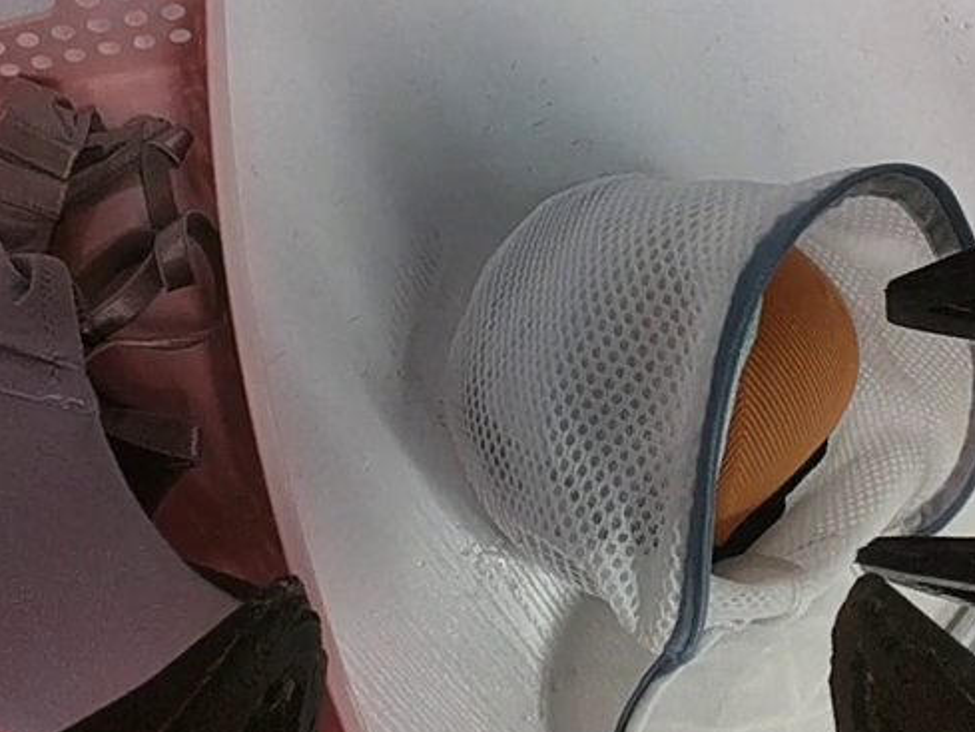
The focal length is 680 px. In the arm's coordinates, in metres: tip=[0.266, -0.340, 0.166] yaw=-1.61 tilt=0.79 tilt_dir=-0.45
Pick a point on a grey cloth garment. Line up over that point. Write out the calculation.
Grey cloth garment: pixel (80, 603)
Going straight down, the gripper lands at: (420, 522)
Gap right in the picture ≈ -0.099 m
Gap up in the picture ≈ -0.019 m
Picture right, in the arm's axes = (cos(yaw), sin(yaw)) = (cos(-1.61), sin(-1.61)) = (-0.039, -0.999)
Picture up, in the arm's axes = (-sin(yaw), cos(yaw)) = (0.999, -0.039)
Move = gap right · picture right + gap up · picture up = -0.099 · (-0.039, -0.999) + (-0.019) · (0.999, -0.039) = (-0.015, 0.100) m
Goal = tip + move = (0.266, -0.340) + (-0.015, 0.100) = (0.251, -0.240) m
Length of the move = √((-0.015)² + 0.100²) = 0.101 m
Lined up already (within 0.02 m)? 0.101 ≥ 0.02, so no
